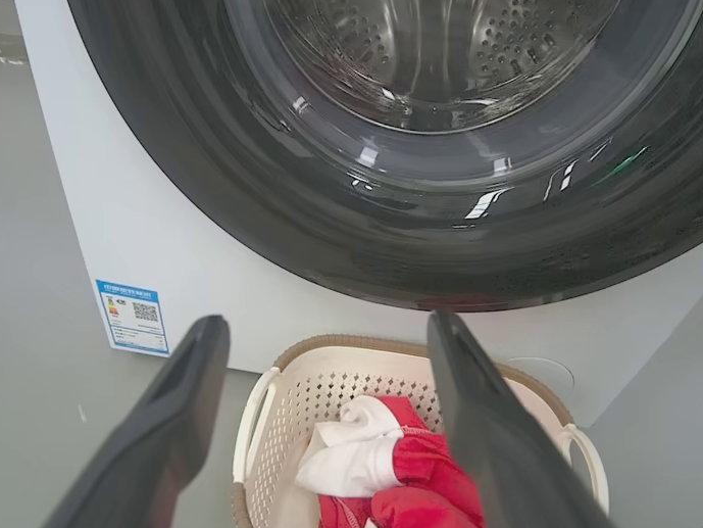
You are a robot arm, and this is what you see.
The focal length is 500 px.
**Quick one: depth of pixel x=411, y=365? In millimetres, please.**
542 millimetres

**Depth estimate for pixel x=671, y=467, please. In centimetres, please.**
67.3 centimetres

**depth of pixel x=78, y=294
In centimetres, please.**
65.9 centimetres

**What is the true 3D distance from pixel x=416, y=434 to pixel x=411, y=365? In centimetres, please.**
7.7 centimetres

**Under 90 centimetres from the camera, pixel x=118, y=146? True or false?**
true

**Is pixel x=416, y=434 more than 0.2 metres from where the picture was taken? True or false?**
true

